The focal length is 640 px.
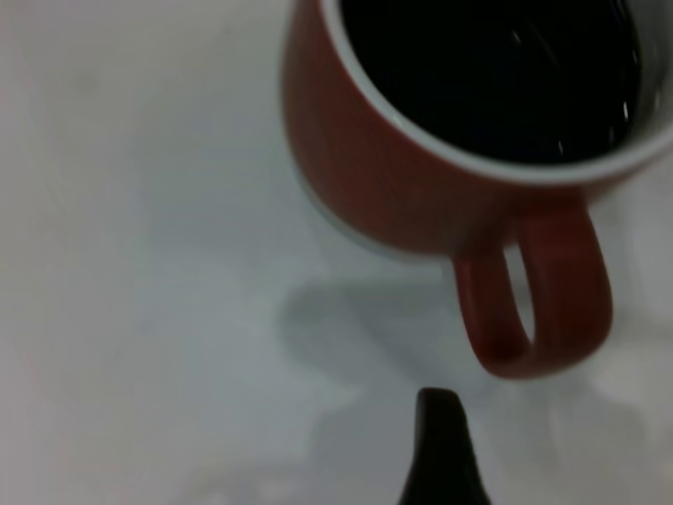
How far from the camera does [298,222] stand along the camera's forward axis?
209mm

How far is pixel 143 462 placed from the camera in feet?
0.647

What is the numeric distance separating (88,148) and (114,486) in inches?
4.15

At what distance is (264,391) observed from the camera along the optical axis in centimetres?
20.3

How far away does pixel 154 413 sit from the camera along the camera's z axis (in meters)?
0.199

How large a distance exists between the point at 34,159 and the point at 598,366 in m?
0.194

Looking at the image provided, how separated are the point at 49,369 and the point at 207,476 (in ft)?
0.191

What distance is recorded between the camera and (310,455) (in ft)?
0.662

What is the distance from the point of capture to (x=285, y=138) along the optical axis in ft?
0.695

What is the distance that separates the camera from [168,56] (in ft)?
0.693

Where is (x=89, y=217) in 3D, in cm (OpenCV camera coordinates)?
(-7.6, -1.3, 20.4)

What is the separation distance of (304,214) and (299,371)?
5.1 centimetres

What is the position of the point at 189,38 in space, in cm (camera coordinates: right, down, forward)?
(-4.6, -7.3, 21.3)

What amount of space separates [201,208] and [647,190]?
0.493 feet

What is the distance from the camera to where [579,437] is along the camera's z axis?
0.210 meters

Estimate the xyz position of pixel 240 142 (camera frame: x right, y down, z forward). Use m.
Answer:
(-0.030, -0.038, 0.210)

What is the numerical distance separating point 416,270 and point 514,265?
3.4cm

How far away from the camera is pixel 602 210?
8.57 inches
